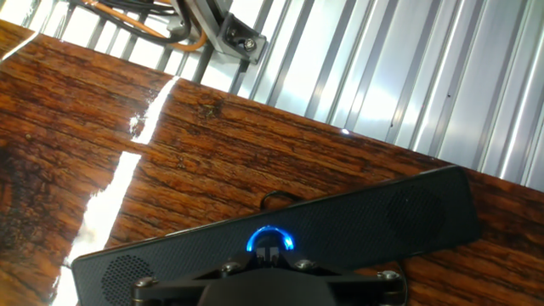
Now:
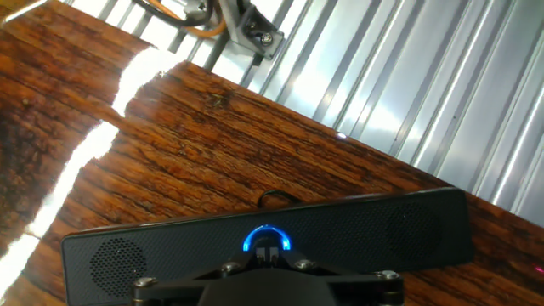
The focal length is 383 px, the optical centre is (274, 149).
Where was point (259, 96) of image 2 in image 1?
[249, 101]
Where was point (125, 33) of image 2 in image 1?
[114, 58]
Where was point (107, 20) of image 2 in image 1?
[96, 48]
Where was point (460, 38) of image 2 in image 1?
[444, 15]
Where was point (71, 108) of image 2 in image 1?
[72, 136]
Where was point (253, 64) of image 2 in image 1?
[240, 70]
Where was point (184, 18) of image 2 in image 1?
[167, 35]
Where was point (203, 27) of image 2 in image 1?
[187, 42]
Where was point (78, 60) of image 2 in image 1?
[73, 90]
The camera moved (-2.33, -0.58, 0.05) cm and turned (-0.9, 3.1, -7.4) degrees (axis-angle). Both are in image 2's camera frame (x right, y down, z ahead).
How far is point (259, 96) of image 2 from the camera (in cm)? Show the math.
Match in image 1: (249, 101)
Lens distortion: small
Without the rotation = (249, 101) rotated by (0.9, -3.1, 7.4) degrees = (235, 90)
Disparity in x = 235 - 259 = -24 px
Pixels from centre = 235 - 274 = -39 px
Depth = (focal length * move right - pixels from centre * move ahead) / disparity = (383 * (-2.33) - (-39) * 0.05) / (-24) = (-892.39 - (-1.95)) / (-24) = -890.44 / (-24) = 37.1 cm
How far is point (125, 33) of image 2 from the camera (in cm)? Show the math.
Match in image 1: (114, 58)
Lens distortion: small
Without the rotation = (114, 58) rotated by (0.9, -3.1, 7.4) degrees = (102, 28)
Disparity in x = 102 - 125 = -23 px
Pixels from centre = 102 - 274 = -172 px
Depth = (focal length * move right - pixels from centre * move ahead) / disparity = (383 * (-2.33) - (-172) * 0.05) / (-23) = (-892.39 - (-8.6)) / (-23) = -883.79 / (-23) = 38.4 cm
